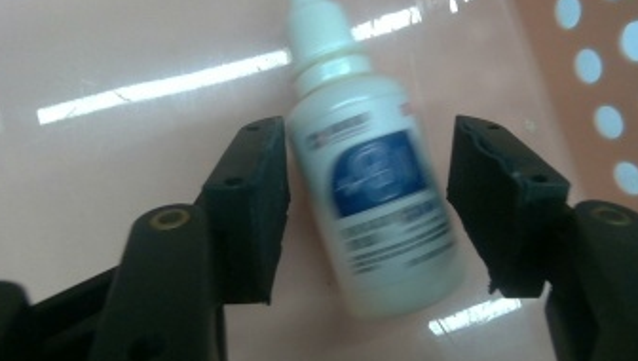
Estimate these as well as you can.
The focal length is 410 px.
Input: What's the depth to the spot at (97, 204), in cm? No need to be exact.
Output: 12 cm.
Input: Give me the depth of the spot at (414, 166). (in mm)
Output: 87 mm.
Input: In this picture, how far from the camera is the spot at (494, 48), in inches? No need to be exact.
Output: 5 in.
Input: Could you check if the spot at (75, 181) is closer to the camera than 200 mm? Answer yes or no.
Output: Yes.
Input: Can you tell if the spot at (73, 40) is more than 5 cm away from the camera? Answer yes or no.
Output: Yes.
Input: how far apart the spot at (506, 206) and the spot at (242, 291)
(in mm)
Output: 52 mm.
